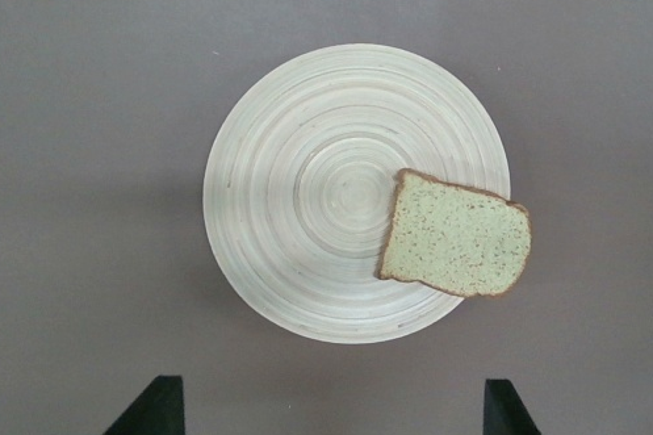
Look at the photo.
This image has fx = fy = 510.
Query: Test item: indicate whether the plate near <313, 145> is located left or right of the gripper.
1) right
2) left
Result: 2
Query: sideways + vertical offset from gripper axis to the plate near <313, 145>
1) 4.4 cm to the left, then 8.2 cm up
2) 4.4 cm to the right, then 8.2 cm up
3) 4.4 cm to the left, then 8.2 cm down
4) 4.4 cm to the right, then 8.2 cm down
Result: 1
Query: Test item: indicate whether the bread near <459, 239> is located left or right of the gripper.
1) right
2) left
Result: 1
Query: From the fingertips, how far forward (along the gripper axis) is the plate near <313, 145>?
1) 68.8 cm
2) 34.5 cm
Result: 2
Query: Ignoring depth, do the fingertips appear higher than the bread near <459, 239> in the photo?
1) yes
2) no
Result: 2
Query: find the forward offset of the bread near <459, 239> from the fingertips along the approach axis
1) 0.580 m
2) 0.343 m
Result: 2
